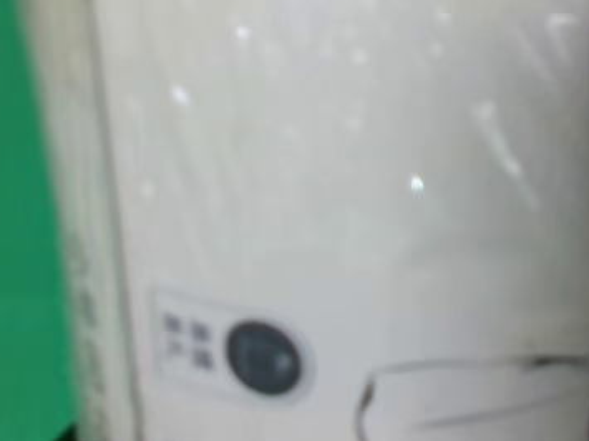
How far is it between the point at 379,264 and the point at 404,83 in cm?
1.3

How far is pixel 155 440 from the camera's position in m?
0.080

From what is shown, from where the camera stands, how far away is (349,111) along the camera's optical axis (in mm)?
69

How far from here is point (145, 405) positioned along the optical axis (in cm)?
8.0

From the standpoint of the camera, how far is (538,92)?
70mm

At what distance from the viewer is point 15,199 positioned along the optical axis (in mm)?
387

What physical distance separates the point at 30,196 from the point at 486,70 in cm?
33.7

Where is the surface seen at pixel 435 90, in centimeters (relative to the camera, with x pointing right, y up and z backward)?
(1.0, 0.9, -6.9)

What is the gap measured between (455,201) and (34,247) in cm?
32.6

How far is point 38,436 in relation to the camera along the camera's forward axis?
34.9cm

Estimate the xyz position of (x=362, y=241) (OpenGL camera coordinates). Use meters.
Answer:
(0.005, -0.001, -0.070)

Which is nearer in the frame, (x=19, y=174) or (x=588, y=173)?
(x=588, y=173)

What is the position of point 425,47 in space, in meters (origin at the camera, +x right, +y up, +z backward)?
(0.009, 0.012, -0.068)

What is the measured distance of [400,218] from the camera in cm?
7.0

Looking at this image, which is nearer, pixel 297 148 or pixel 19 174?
pixel 297 148

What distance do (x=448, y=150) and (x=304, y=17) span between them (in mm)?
14

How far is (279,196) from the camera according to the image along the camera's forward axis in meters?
0.071

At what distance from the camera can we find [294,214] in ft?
0.231
